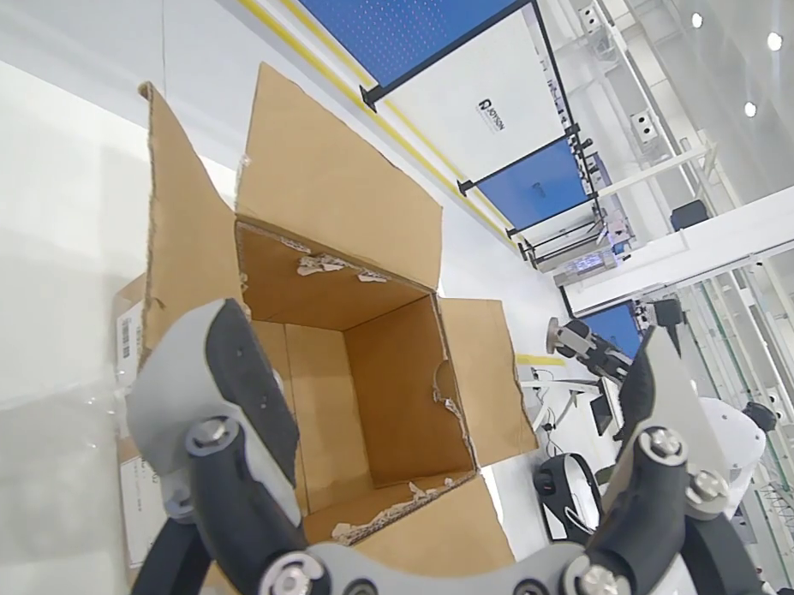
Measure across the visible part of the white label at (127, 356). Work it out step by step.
Real size: about 6.6 cm
Endpoints: (127, 386), (129, 309)
Size in pixels = sqrt((129 - 127)^2 + (386 - 309)^2) = 77 px
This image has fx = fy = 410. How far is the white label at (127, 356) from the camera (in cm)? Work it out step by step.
Depth = focal length * real size / size in pixels = 410 * 6.6 / 77 = 35.1 cm
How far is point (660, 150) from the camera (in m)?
6.431
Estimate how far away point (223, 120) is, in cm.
138.6
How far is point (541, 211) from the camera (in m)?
4.415
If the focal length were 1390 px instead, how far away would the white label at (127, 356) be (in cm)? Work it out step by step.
Depth = focal length * real size / size in pixels = 1390 * 6.6 / 77 = 119.1 cm
